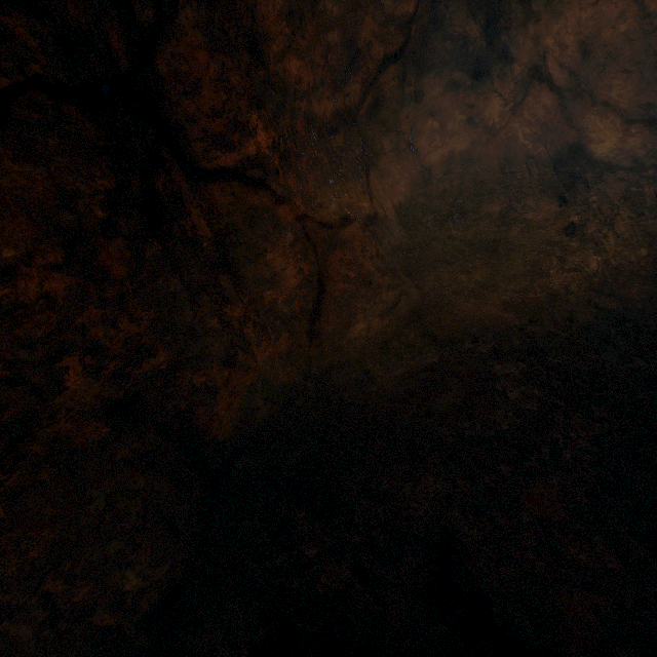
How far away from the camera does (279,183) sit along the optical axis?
2.76 metres

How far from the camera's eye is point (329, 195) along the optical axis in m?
3.58

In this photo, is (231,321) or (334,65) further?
(334,65)

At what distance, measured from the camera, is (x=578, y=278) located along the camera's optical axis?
3438 mm

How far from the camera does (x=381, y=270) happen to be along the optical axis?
3455mm

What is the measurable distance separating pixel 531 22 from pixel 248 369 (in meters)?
6.78

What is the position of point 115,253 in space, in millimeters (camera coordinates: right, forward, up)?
(-1297, 2000, 459)

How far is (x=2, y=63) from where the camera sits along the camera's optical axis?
1500mm

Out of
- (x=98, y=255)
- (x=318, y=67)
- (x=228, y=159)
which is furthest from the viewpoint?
(x=318, y=67)

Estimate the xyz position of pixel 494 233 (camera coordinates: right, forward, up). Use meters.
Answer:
(2.25, 4.45, 1.29)

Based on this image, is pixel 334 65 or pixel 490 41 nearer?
pixel 334 65

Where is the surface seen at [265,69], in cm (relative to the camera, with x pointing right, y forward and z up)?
(-54, 282, 222)

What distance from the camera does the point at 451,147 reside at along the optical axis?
6.68m

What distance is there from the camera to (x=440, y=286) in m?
3.80

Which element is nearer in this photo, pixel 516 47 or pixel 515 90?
pixel 516 47

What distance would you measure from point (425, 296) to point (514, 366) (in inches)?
50.0

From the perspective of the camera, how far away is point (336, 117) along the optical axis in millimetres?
4035

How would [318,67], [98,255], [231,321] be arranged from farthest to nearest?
[318,67] → [231,321] → [98,255]

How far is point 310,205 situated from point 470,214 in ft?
9.94

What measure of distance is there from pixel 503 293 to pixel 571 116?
468 cm

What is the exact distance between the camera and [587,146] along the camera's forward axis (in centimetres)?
568

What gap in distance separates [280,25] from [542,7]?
15.6 ft

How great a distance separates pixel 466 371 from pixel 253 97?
277cm
